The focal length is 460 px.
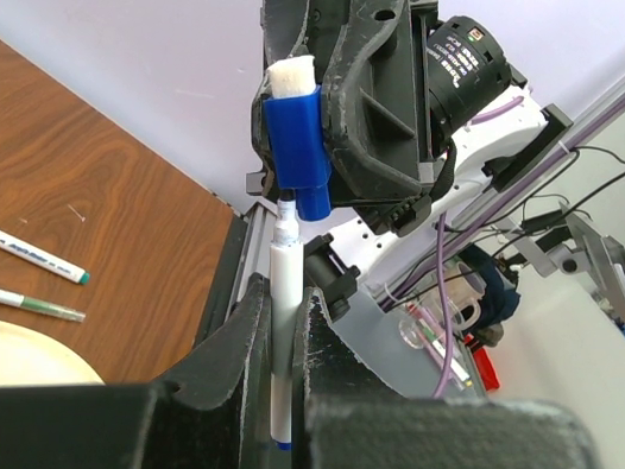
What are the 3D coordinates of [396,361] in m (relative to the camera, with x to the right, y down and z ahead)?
(0.138, 0.209, 0.768)

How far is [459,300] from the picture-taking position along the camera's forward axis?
3.166 feet

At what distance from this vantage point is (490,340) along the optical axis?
1.781 m

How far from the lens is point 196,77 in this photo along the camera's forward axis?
0.709 metres

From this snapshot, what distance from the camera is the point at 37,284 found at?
0.411 metres

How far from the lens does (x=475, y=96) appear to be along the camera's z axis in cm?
26.4

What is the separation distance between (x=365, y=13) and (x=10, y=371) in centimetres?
34.5

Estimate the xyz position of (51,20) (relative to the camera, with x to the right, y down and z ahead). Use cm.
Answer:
(-38.6, -31.7, 66.9)

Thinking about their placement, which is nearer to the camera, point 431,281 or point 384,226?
point 384,226

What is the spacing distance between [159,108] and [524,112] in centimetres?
54.4

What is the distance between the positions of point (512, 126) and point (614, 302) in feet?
1.414

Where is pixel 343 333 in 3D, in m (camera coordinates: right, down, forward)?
(0.007, 0.023, 0.107)

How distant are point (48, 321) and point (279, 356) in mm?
345

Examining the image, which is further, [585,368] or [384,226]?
[585,368]

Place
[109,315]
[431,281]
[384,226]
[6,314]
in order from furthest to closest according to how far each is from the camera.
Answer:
[431,281] → [109,315] → [6,314] → [384,226]

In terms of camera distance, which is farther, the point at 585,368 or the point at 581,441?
the point at 585,368

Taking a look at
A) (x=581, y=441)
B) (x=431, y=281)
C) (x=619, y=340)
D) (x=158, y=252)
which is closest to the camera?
(x=581, y=441)

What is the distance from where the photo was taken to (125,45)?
68.5cm

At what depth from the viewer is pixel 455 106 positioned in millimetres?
262

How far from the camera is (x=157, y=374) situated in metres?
0.081

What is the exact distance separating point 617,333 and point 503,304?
1.523m

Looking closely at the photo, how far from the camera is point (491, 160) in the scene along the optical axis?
504mm

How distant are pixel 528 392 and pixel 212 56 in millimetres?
2603
